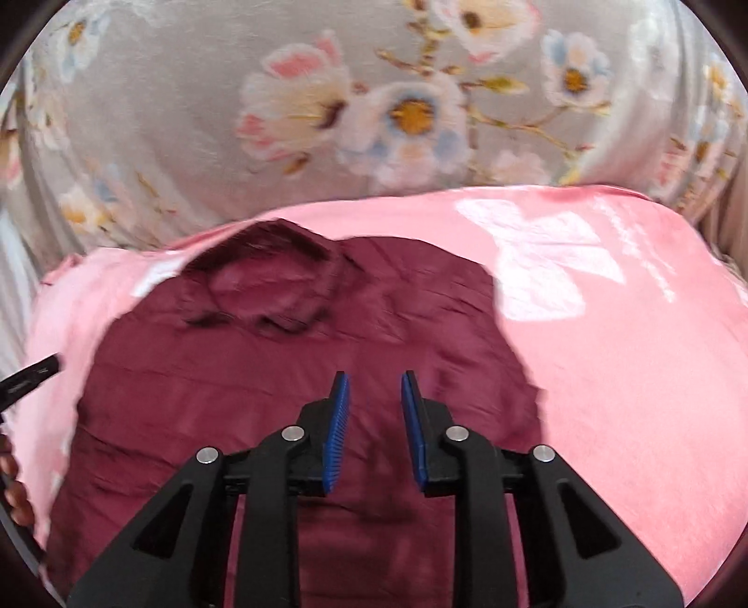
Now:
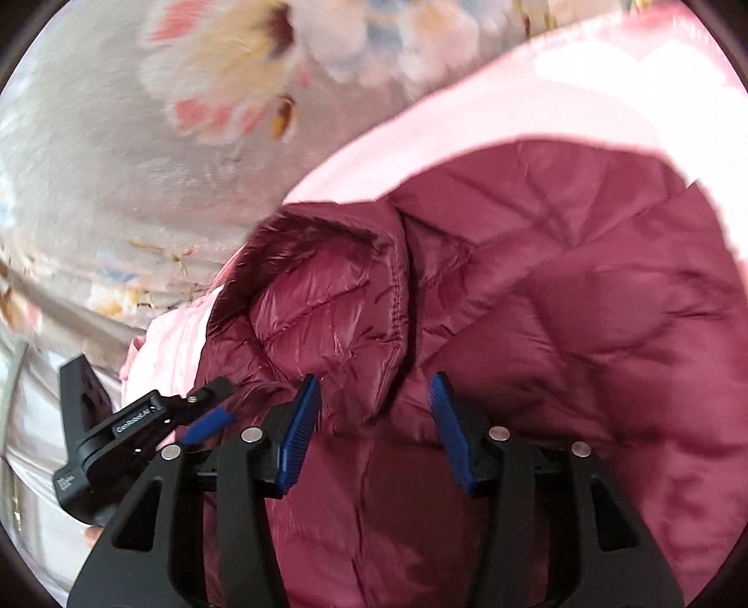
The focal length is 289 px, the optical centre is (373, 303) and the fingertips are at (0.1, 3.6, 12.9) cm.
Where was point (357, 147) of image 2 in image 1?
[327, 205]
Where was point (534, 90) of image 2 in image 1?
[445, 216]
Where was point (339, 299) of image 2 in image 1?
[285, 283]
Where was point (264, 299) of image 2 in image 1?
[229, 267]
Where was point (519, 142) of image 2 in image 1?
[414, 240]
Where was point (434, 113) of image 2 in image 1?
[382, 208]
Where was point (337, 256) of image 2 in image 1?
[293, 261]
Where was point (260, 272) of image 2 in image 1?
[238, 250]
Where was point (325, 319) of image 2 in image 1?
[272, 292]
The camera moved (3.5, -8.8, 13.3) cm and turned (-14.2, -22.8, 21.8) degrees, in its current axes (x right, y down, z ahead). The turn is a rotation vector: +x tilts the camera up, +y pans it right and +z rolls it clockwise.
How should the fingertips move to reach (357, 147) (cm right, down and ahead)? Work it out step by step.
In image 1: (327, 205)
Lens distortion: too large to triangulate
Depth ≈ 28.2 cm
Right of the camera ≈ -1.8 cm
Down from the camera ≈ -17.1 cm
From the fingertips = (right, down, depth) - fingertips = (-1.8, -17.1, 28.2) - (0.1, 3.6, 12.9) = (-1.9, -20.7, 15.3) cm
Between the fingers? no
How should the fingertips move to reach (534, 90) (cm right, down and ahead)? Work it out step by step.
In image 1: (445, 216)
Lens distortion: too large to triangulate
Depth ≈ 16.8 cm
Right of the camera ≈ 13.9 cm
Down from the camera ≈ -18.5 cm
From the fingertips = (right, down, depth) - fingertips = (13.9, -18.5, 16.8) - (0.1, 3.6, 12.9) = (13.8, -22.1, 3.9) cm
Between the fingers? no
